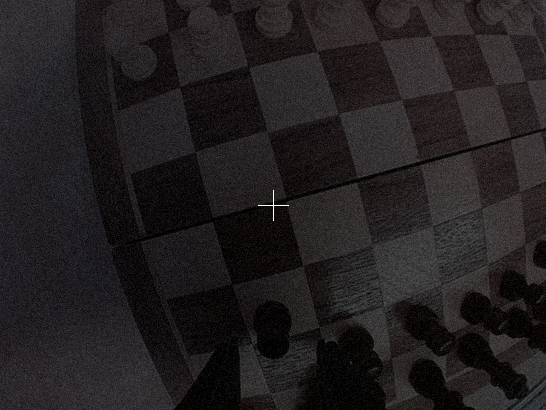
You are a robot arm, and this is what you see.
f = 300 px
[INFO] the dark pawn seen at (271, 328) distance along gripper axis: 0.9 cm.
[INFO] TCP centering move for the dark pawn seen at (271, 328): Left 0.2 cm / up 0.4 cm.
